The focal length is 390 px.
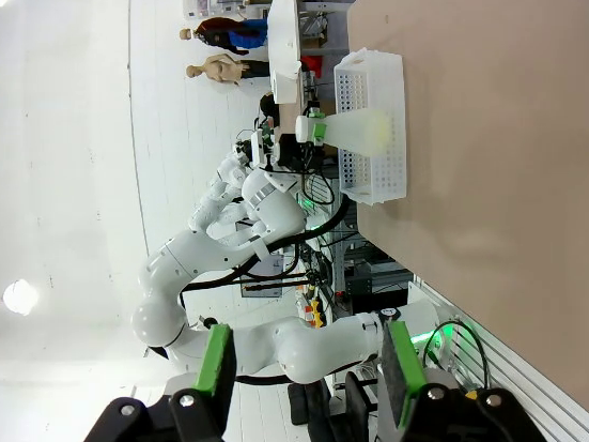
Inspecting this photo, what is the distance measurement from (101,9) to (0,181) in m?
2.587

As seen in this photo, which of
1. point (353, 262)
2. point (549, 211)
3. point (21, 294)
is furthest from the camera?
point (21, 294)

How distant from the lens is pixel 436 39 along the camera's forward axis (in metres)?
0.523

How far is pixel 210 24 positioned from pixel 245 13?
2.377ft

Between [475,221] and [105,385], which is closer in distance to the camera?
[475,221]

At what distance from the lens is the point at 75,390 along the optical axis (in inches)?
137.75

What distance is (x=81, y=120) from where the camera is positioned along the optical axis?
4271 mm

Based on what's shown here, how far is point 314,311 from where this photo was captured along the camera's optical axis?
80.30 inches

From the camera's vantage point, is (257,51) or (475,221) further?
(257,51)

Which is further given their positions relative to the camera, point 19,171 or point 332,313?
point 19,171

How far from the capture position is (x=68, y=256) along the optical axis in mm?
4506

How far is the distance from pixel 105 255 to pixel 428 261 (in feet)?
16.029

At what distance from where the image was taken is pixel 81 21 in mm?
3999

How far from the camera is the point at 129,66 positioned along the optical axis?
4367 millimetres

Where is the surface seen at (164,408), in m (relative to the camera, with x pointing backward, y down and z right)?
(-0.103, 0.056, -0.040)

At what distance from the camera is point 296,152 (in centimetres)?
81.0

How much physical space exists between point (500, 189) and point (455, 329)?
18.17 inches

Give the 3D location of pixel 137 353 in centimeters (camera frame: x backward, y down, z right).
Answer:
(-428.0, 161.1, -193.1)

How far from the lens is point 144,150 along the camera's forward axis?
465.1 cm

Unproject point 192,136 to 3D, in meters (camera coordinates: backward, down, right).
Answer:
(-4.804, -1.096, -1.308)

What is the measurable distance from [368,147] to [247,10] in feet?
15.978

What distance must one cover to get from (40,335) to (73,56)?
3737 mm

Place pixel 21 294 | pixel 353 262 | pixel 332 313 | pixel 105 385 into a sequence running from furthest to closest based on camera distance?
pixel 21 294 → pixel 105 385 → pixel 353 262 → pixel 332 313
